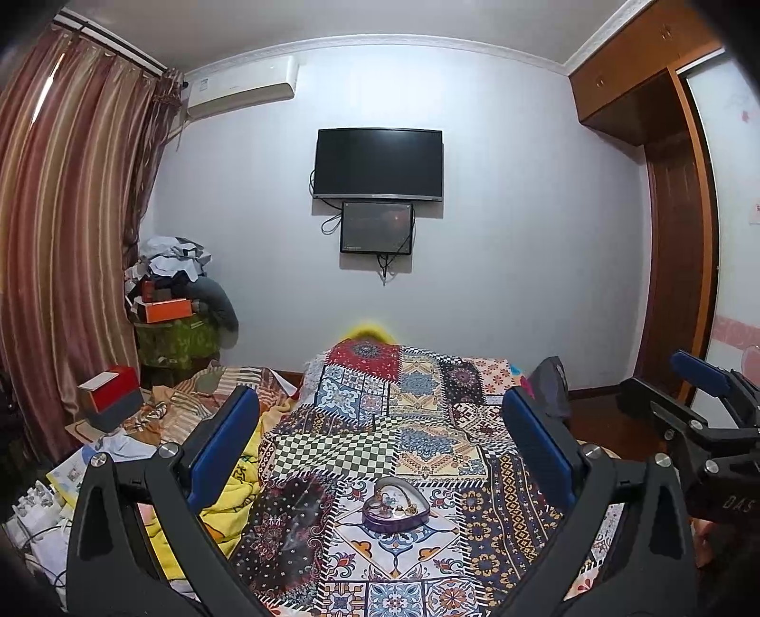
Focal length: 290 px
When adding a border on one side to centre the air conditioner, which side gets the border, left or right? left
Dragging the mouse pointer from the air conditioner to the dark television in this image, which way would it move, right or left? right
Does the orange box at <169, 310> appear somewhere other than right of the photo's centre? yes
